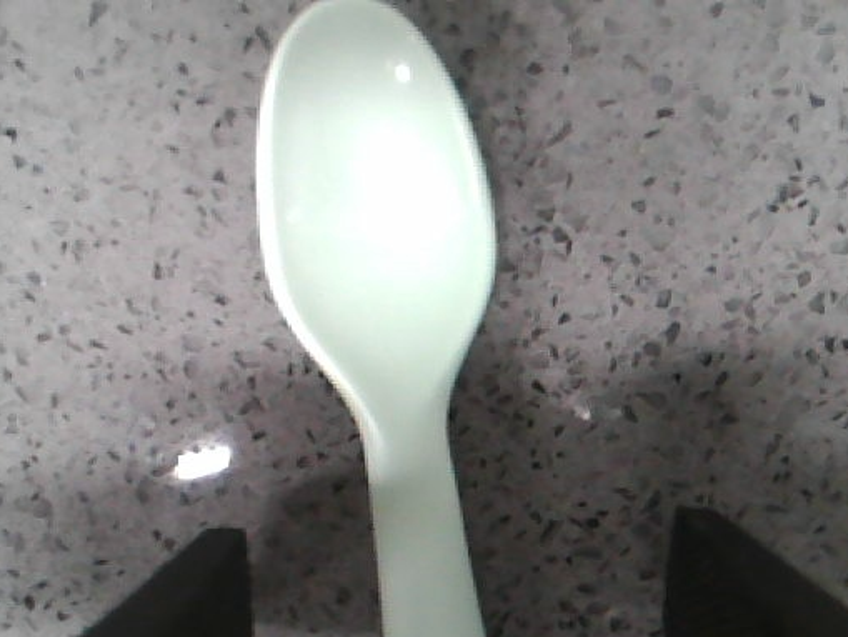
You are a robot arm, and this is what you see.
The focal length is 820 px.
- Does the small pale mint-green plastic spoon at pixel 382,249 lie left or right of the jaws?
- Should be left.
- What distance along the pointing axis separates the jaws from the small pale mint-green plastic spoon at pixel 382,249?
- About 0.4in.
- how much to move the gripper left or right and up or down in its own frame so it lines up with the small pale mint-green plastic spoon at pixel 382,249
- It's 0.4in left and 1.8in up in the gripper's frame.
